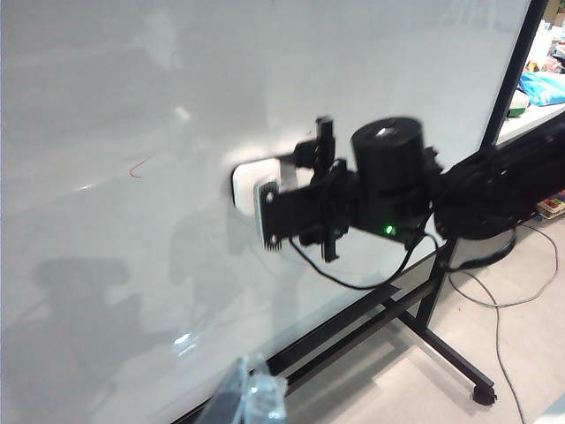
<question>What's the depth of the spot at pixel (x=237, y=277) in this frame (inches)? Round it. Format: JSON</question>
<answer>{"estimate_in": 24}</answer>
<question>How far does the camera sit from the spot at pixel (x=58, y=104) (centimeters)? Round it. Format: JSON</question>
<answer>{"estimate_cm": 35}</answer>
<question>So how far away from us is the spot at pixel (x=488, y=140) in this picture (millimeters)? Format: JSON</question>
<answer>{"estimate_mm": 892}</answer>
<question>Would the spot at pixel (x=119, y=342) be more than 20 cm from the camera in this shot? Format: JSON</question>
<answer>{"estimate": true}</answer>
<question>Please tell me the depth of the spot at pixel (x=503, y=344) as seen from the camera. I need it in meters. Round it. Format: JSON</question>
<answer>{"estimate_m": 1.45}</answer>
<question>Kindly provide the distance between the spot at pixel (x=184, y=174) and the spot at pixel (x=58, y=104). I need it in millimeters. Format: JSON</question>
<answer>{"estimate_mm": 147}</answer>
